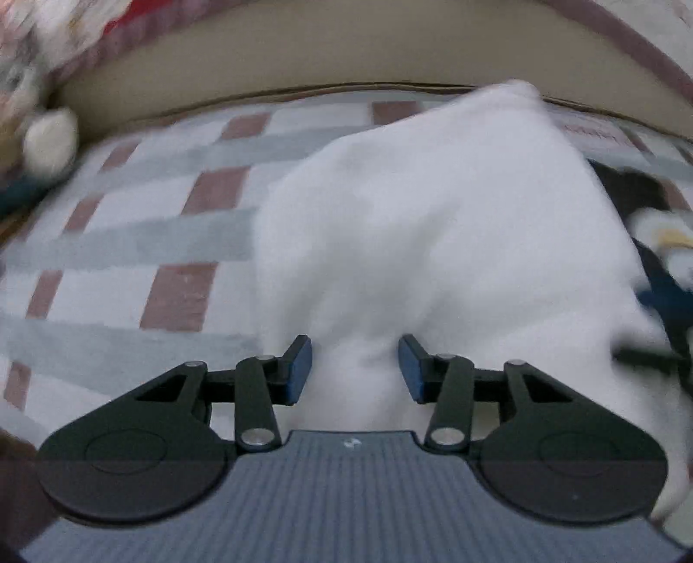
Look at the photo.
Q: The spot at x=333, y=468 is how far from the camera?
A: 5.4 centimeters.
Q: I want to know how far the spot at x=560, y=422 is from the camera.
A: 6.1 centimeters.
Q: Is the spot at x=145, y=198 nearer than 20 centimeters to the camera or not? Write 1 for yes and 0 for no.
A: 0
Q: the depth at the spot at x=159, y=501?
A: 3.8 centimeters.
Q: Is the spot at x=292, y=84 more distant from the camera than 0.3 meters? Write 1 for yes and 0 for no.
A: 1
